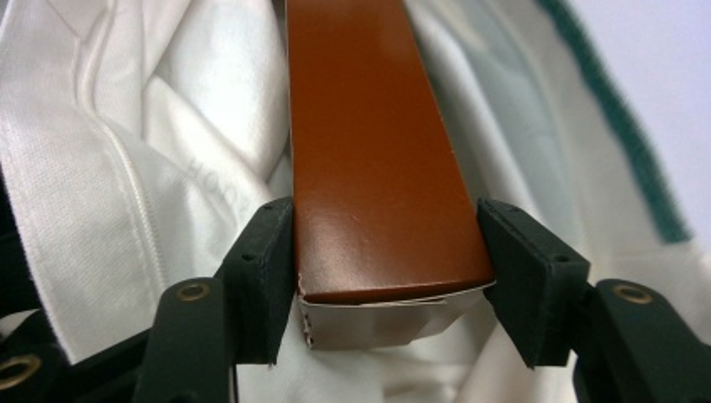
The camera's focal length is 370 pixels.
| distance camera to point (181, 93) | 6.9 inches |
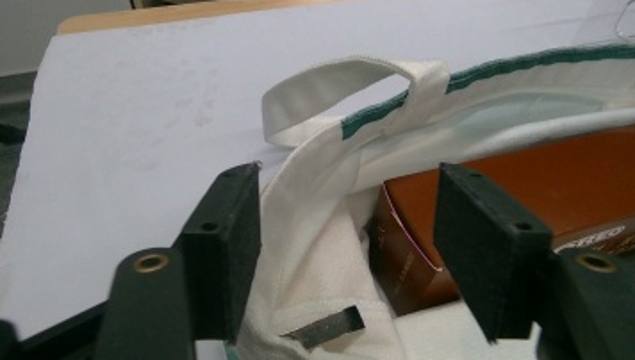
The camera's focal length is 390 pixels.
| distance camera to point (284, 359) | 3.1 inches |
